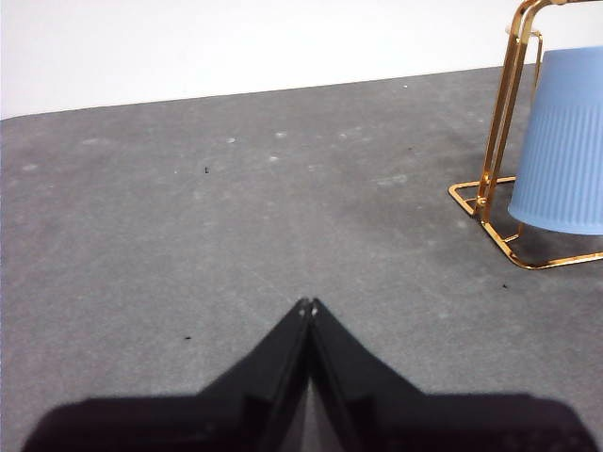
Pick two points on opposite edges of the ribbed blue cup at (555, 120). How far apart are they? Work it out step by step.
Actual size ≈ 10.9 cm
Edge pixels: (555, 50), (555, 230)
Apparent size = 230 - 50 = 180 px
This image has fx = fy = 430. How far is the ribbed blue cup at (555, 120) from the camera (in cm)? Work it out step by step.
Distance = focal length * actual size / apparent size = 430 * 10.9 / 180 = 26.0 cm
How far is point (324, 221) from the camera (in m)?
0.38
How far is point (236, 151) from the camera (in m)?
0.51
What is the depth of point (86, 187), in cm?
45.2
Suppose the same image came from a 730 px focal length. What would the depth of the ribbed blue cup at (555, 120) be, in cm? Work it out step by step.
Distance = focal length * actual size / apparent size = 730 * 10.9 / 180 = 44.2 cm
